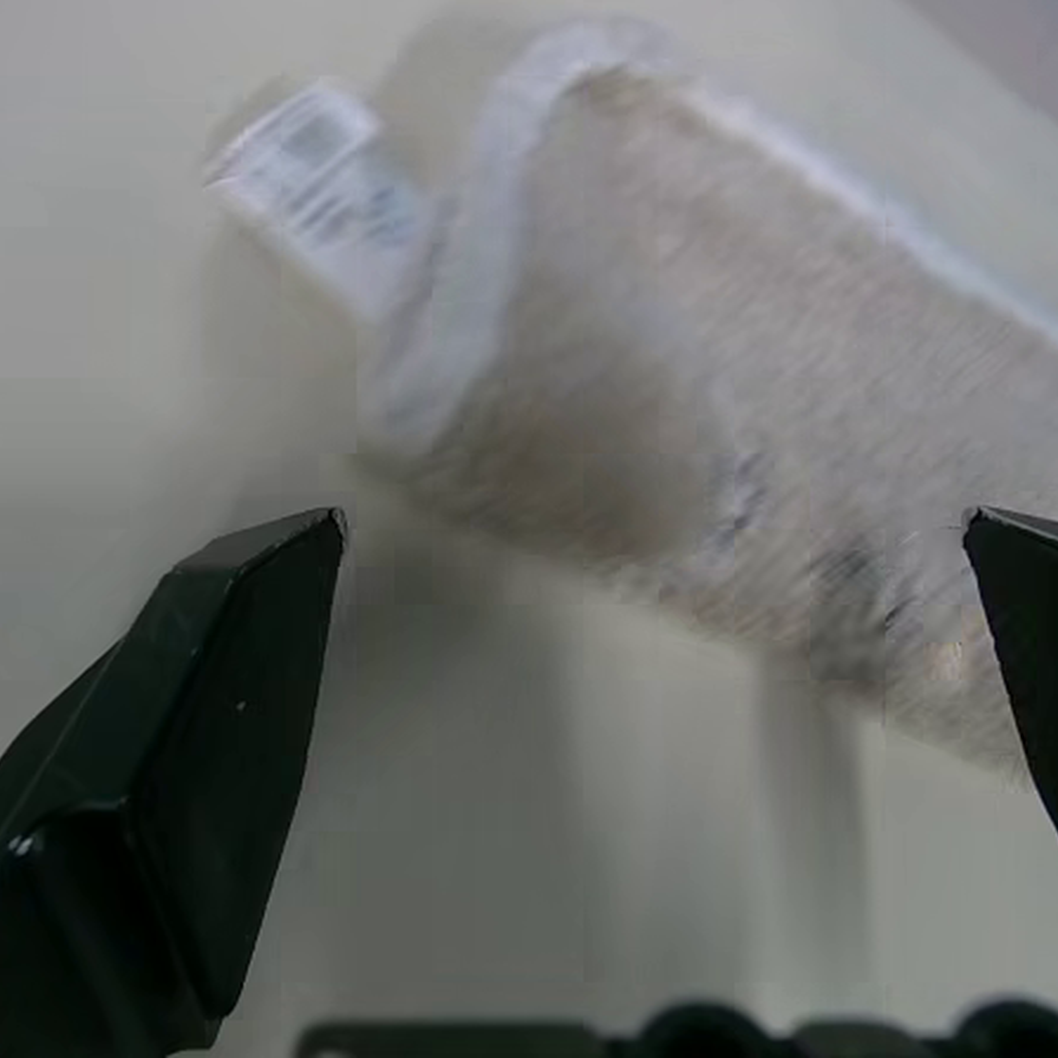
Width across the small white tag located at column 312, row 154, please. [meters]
approximately 0.030 meters

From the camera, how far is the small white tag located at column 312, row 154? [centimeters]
approximately 13.3 centimeters

